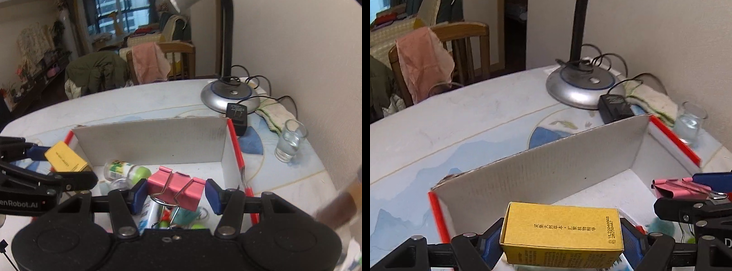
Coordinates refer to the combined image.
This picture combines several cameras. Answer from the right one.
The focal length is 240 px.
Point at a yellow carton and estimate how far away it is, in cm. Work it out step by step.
Location: (562, 235)
Edge pixels: (501, 232), (622, 240)
Size in the image = √((622 − 501)² + (240 − 232)²) = 121 px
Real size ≈ 6.7 cm
Depth = focal length × real size ÷ size in the image = 240 × 6.7 ÷ 121 = 13.3 cm
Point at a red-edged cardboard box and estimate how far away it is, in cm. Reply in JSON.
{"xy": [552, 163], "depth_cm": 26.9}
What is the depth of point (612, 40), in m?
0.665
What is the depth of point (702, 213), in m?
0.138
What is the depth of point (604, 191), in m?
0.348
